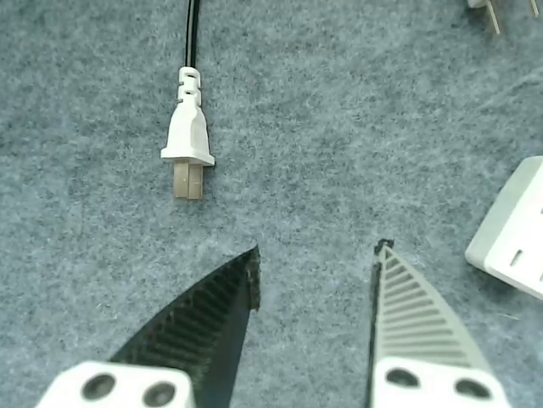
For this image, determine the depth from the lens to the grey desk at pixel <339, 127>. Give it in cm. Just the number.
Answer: 15.8
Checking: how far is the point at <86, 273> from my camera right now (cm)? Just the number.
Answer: 17.5
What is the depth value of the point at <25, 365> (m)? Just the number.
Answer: 0.182
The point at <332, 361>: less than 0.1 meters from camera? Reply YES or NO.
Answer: NO.
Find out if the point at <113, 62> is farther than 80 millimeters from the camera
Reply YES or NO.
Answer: YES.
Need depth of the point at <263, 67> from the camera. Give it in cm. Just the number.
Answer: 15.9
